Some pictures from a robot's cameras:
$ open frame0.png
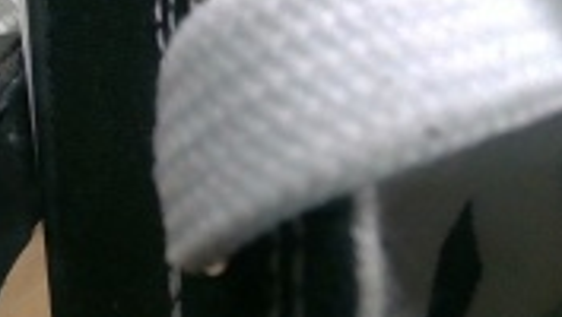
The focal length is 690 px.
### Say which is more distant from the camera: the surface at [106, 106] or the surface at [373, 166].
The surface at [106, 106]

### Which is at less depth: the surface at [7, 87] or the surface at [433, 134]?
The surface at [433, 134]

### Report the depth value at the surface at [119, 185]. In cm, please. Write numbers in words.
Nine centimetres

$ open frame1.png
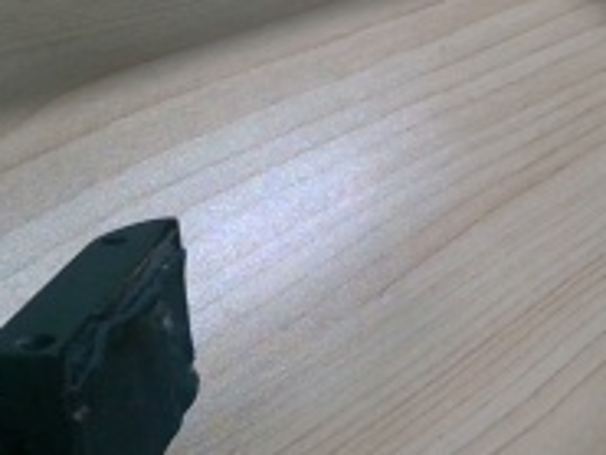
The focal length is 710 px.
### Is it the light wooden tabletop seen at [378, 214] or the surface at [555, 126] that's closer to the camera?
The light wooden tabletop seen at [378, 214]

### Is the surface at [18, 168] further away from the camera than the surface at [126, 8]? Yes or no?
No

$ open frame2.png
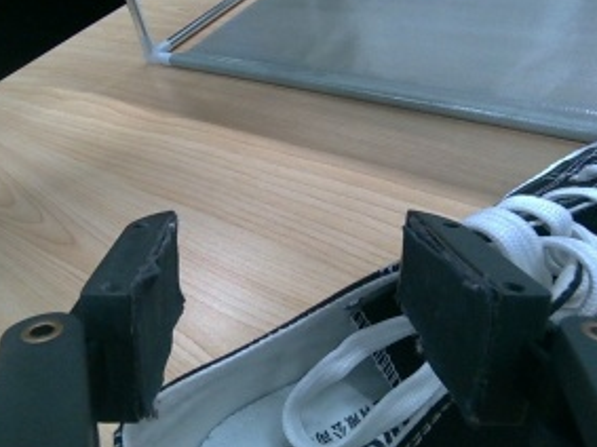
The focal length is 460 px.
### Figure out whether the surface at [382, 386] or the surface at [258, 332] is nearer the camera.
The surface at [382, 386]

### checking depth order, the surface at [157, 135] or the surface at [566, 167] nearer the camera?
The surface at [566, 167]

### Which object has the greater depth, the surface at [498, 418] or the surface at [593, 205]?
The surface at [593, 205]

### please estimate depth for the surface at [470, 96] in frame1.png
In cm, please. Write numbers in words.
Twenty centimetres

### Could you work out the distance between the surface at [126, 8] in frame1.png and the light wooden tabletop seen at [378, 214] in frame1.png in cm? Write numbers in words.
Eight centimetres

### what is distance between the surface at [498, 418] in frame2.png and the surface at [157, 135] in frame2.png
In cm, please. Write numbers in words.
Thirty-one centimetres

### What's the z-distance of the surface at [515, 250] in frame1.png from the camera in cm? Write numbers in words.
Eighteen centimetres

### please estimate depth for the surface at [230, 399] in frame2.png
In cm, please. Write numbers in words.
Fifteen centimetres

